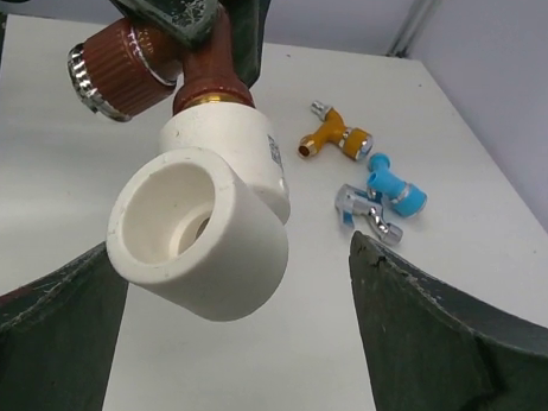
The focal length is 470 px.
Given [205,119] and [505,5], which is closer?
[205,119]

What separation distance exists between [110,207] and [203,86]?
0.353 meters

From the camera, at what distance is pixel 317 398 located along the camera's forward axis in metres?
0.412

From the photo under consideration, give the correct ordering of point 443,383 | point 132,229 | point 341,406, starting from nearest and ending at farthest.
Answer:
point 443,383, point 132,229, point 341,406

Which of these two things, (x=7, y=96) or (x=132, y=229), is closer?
(x=132, y=229)

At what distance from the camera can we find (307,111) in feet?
2.199

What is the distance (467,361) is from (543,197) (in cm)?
70.3

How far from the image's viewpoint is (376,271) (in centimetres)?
12.3

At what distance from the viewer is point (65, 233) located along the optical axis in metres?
0.431

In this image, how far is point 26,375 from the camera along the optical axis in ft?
0.260

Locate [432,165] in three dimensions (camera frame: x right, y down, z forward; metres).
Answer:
(0.229, -0.058, 0.681)

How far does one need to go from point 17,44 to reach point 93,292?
0.582 m

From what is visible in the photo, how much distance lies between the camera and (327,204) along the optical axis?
1.846 feet

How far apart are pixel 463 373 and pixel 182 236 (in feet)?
0.225

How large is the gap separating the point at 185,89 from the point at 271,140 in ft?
0.111

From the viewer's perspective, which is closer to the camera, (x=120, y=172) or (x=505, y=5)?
(x=120, y=172)

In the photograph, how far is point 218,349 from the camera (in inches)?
16.15

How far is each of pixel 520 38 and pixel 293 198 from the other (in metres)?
0.447

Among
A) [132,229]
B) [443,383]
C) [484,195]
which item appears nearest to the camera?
[443,383]

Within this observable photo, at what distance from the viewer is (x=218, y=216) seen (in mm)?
95

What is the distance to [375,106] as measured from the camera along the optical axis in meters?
0.732

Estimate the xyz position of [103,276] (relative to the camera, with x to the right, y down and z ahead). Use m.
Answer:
(-0.045, 0.019, 0.122)

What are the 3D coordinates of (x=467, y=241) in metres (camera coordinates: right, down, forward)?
(0.245, 0.045, 0.602)
